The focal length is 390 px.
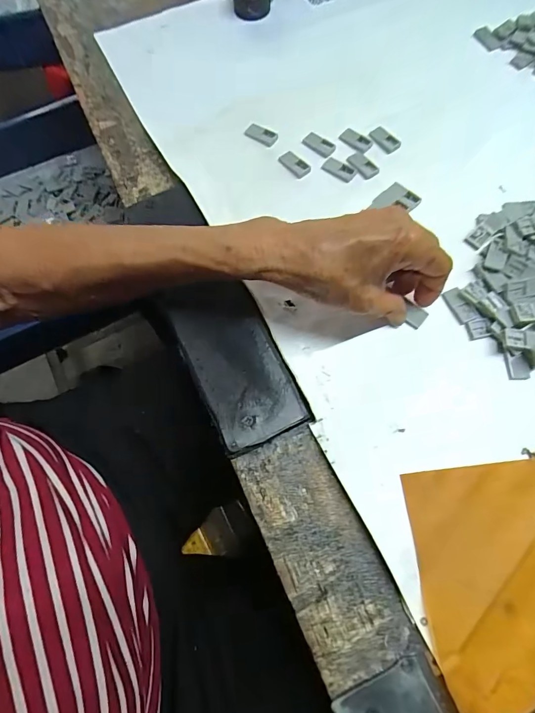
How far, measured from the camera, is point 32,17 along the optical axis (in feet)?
1.948

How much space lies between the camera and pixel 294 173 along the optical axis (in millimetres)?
339

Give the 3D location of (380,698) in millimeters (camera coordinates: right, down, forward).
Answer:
(61, 183, 209)

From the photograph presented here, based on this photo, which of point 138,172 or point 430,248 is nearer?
point 430,248

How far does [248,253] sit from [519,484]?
0.217 meters

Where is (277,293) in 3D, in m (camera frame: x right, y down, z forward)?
(0.008, -0.047, 0.290)

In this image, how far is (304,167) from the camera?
33.2 centimetres

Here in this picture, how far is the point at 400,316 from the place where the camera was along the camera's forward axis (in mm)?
272

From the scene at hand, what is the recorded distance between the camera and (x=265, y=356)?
0.882 feet

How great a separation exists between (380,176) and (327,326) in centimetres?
14.5

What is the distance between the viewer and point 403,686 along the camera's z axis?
0.211m

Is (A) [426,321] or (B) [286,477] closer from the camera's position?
(B) [286,477]

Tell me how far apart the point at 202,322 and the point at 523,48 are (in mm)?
410

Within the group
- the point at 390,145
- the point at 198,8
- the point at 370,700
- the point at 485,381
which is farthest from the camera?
the point at 198,8

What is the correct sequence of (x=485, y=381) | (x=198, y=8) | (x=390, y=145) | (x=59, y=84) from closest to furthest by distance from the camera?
(x=485, y=381) < (x=390, y=145) < (x=198, y=8) < (x=59, y=84)

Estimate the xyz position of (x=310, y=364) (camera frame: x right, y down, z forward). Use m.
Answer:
(0.030, 0.005, 0.274)

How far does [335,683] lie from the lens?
0.214 m

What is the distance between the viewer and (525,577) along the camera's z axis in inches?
9.00

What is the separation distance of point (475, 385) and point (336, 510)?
5.03 inches

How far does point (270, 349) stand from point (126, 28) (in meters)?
0.396

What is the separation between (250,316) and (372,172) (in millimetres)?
167

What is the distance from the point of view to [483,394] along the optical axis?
10.47 inches

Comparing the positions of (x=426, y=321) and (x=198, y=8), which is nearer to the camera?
(x=426, y=321)
